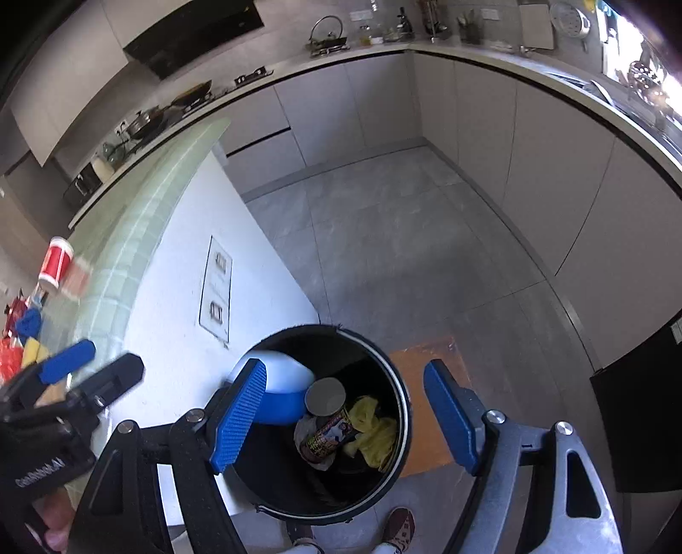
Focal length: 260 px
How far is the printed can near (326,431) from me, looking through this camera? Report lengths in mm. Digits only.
337

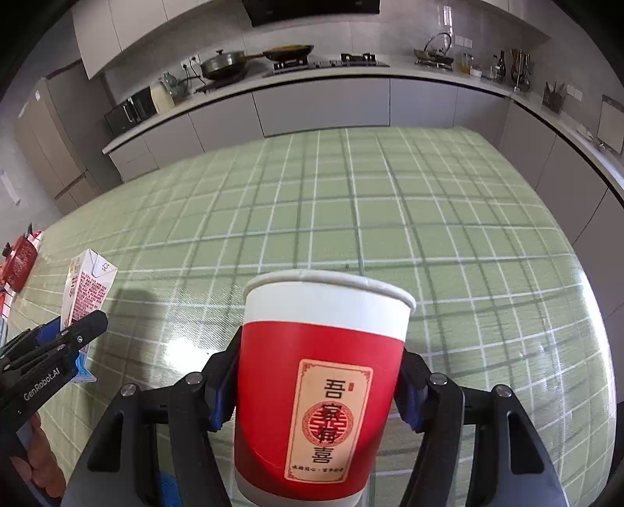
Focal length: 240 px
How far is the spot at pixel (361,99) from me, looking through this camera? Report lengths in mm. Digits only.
1049

